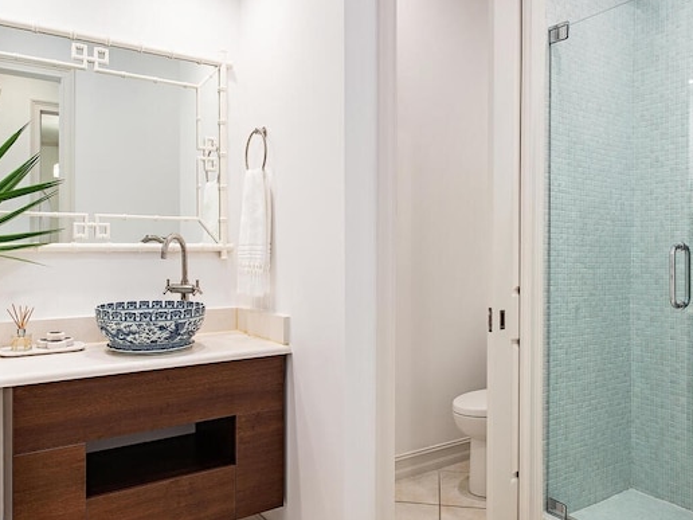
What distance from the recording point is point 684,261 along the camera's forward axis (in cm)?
215

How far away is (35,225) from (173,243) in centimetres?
49

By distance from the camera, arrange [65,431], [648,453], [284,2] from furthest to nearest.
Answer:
[648,453] → [284,2] → [65,431]

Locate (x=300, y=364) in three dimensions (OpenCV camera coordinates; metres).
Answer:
(-0.16, 0.36, 1.99)

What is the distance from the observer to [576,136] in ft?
7.63

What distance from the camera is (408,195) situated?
2.86 metres

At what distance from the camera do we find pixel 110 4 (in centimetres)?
212

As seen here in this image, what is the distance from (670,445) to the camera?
92.8 inches

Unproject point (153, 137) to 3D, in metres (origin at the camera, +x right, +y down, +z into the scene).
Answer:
(-0.75, -0.48, 2.20)

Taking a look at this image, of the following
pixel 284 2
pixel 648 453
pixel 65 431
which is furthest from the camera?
pixel 648 453

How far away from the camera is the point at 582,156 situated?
233 cm

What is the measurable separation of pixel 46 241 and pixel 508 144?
1.73m

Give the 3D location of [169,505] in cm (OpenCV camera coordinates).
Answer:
(-56, 78, 180)

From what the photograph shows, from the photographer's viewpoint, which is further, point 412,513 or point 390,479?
point 412,513

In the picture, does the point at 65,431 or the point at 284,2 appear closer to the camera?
the point at 65,431

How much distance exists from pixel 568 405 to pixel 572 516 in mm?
419

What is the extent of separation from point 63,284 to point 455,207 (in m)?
1.94

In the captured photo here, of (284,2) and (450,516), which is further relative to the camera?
(450,516)

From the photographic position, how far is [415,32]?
113 inches

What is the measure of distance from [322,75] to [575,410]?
1646 millimetres

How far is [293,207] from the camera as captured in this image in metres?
2.03

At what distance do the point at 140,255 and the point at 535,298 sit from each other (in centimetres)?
153

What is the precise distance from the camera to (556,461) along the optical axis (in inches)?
91.5
